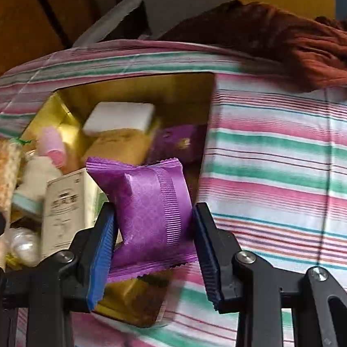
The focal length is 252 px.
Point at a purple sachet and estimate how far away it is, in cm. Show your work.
Position in the image: (150, 208)
Endpoints: (114, 217), (191, 202)
Size in the image = sqrt((191 - 114)**2 + (217 - 202)**2) = 78 px
True size ~ 3.6 cm
Distance = focal length * true size / size in the image = 252 * 3.6 / 78 = 11.6 cm
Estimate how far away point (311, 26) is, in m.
0.29
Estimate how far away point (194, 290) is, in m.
0.19
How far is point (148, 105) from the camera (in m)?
0.34
